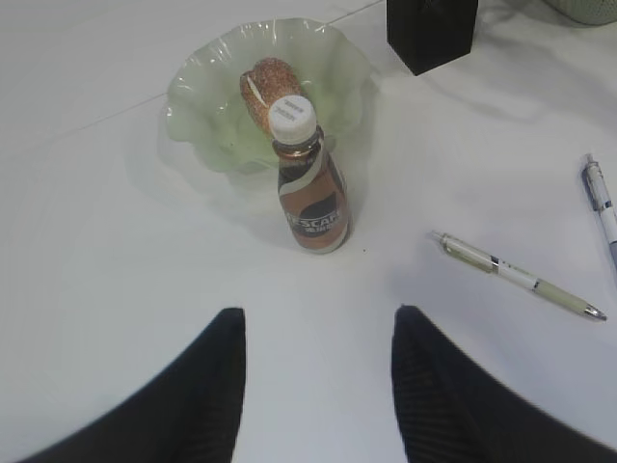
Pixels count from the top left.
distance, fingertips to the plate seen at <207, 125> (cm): 43.8
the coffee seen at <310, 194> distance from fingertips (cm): 24.6
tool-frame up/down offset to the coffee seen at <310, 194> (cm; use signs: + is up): -4.1
